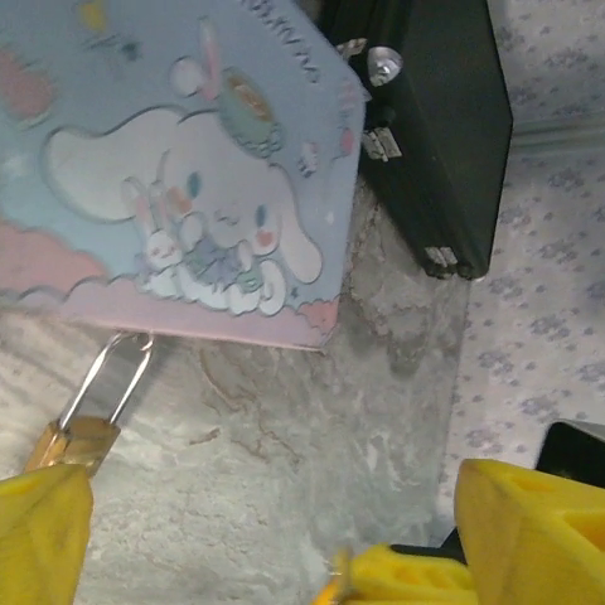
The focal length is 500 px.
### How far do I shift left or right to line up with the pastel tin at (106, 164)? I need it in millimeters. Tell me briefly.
It comes to 41 mm left.

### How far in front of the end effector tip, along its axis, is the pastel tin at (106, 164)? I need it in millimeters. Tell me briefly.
I'd say 60 mm.

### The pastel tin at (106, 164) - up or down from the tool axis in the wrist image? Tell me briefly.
The answer is up.

